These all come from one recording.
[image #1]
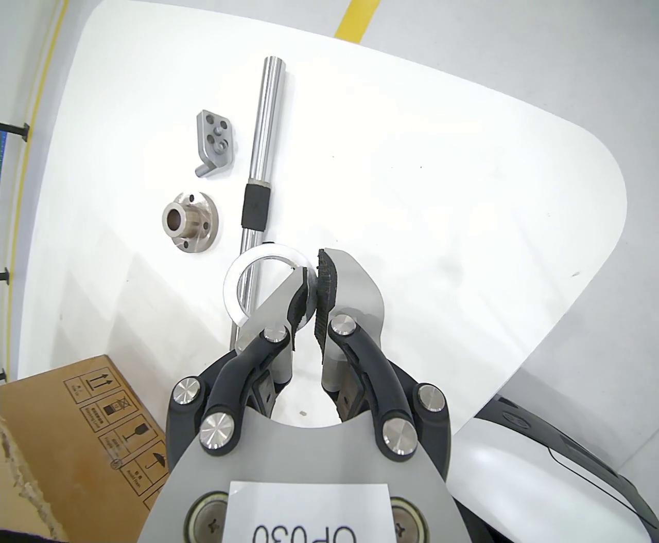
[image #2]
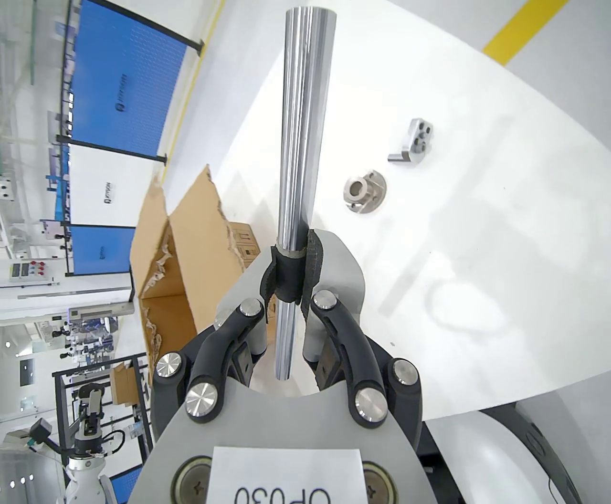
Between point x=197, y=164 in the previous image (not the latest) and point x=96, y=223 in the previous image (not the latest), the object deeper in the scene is point x=96, y=223 in the previous image (not the latest).
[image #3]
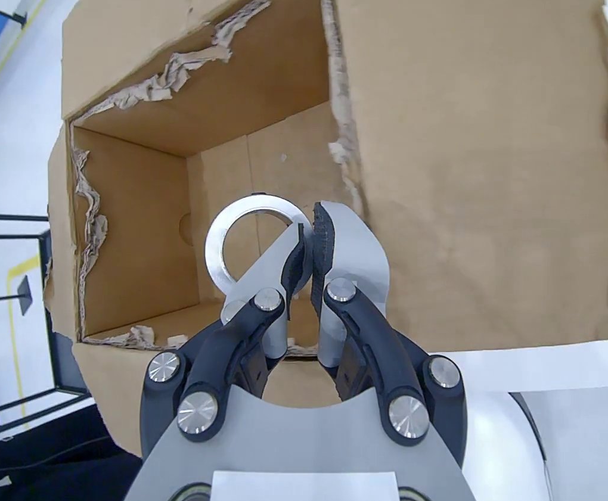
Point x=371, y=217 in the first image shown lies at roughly 16 cm from the camera.
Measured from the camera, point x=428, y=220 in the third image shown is 14 cm away.
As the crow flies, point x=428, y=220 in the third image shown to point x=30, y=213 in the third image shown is 297 cm.
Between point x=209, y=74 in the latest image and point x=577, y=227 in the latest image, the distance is 28 cm.
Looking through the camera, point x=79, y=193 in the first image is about 31 cm away.
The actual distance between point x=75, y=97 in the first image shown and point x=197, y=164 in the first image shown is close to 28 cm.
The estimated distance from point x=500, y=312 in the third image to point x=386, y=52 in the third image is 15 cm.
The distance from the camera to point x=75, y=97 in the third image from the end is 31 cm.
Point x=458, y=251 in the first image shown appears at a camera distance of 14 cm.
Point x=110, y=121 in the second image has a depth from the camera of 240 cm.
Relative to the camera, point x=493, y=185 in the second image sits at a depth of 19 cm.
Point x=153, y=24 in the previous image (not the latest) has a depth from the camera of 192 cm.
